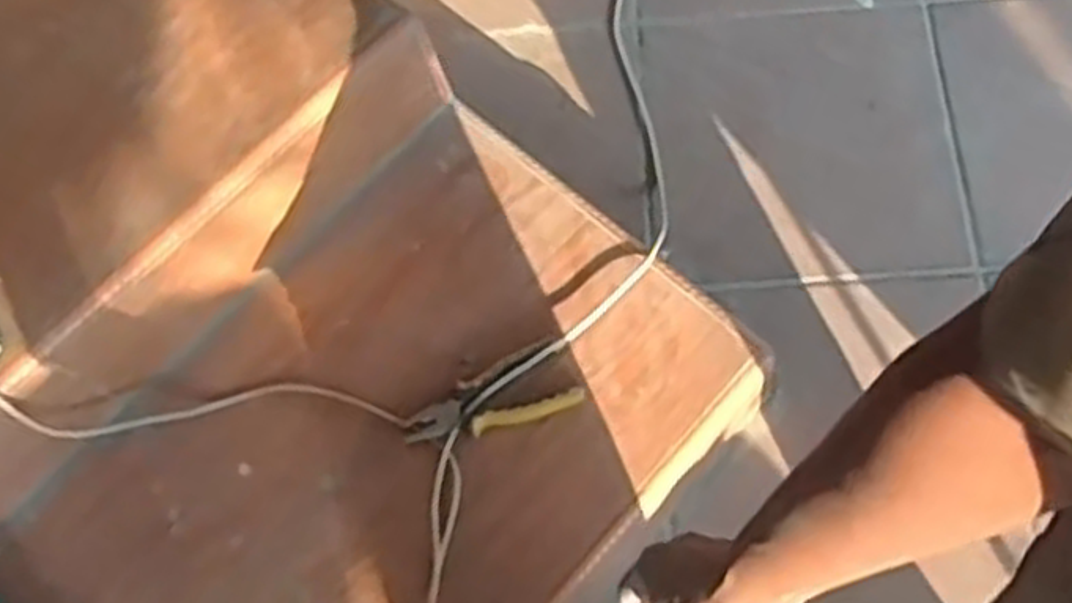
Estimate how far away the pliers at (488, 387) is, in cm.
118.4
